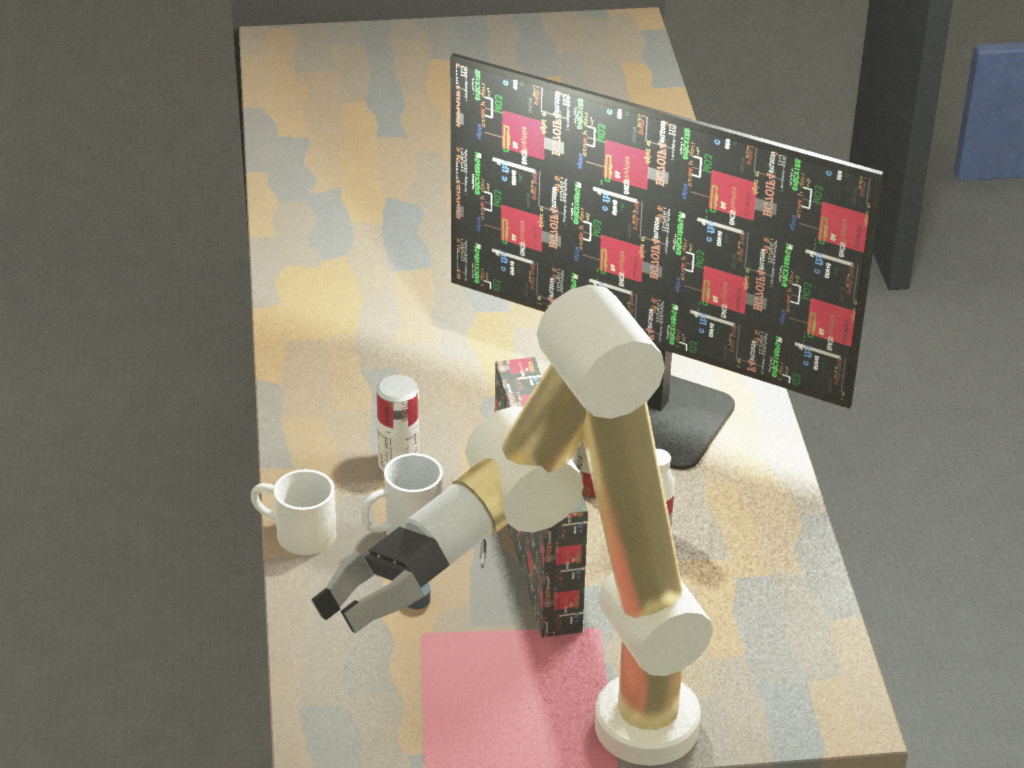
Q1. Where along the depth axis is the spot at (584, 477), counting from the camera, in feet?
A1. It's 9.5ft away.

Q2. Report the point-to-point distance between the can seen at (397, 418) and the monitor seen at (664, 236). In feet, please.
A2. My estimate is 1.3ft.

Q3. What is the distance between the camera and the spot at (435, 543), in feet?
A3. It's roughly 7.5ft from the lens.

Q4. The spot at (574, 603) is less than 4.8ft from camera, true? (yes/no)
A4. no

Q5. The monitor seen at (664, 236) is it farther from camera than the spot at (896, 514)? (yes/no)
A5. no

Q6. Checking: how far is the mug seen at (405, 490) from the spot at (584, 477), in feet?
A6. Looks like 0.8ft.

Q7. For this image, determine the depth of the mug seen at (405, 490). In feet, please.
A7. Close to 9.1ft.

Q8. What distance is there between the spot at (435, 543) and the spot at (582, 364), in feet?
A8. Roughly 0.8ft.

